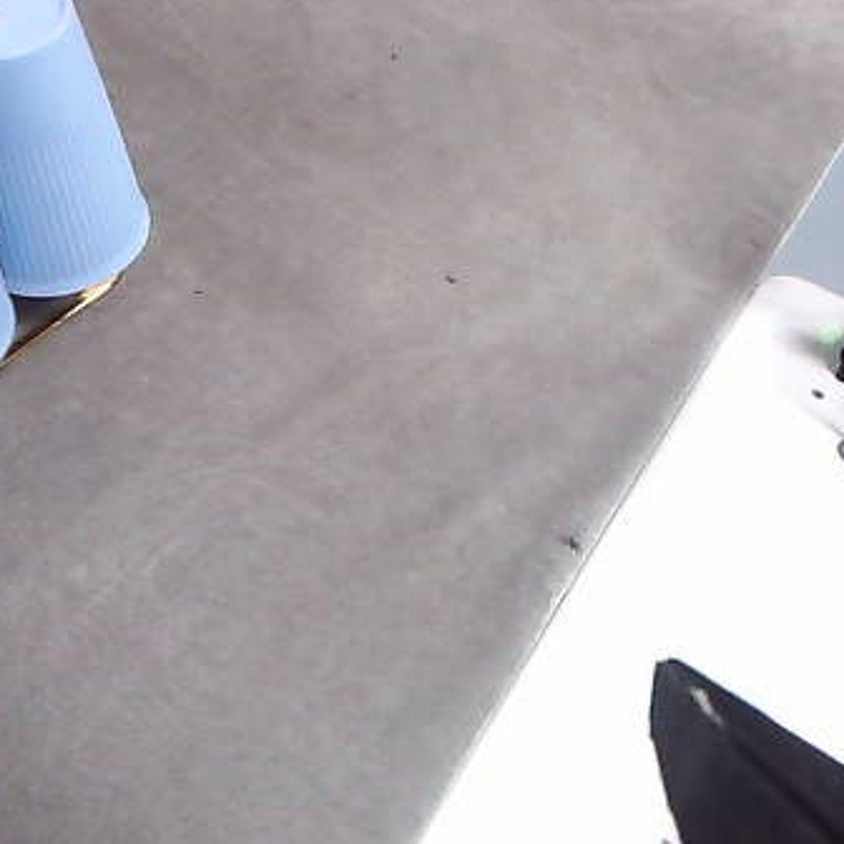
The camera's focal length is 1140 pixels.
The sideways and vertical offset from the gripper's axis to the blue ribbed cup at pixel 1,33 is 10.9 centimetres left and 5.9 centimetres up.
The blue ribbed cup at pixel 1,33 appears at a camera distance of 40.2 centimetres.
